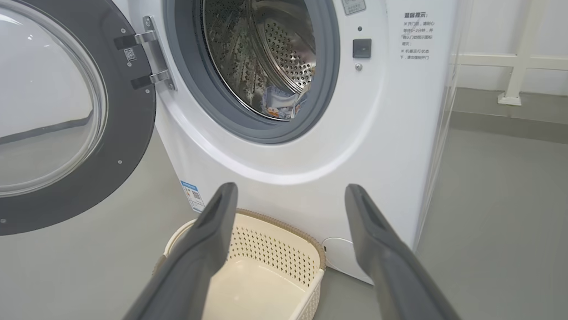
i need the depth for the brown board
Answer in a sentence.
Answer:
This image doesn't seem to have a brown board in it.
Camera-to-floor located at x=527, y=225 range? Tell me briefly.
Answer:
Depth: 58.5 cm.
Find the distance between pixel x=530, y=47 and pixel x=122, y=263. Tell me briefly.
Answer:
Around 128.5 cm, point to point.
Quick one: depth of pixel x=416, y=15? Tell me briefly.
Answer:
I'd estimate 25.7 cm.
Please tell me the depth of the basket as seen from the camera. Tell me briefly.
Answer:
57.3 cm.
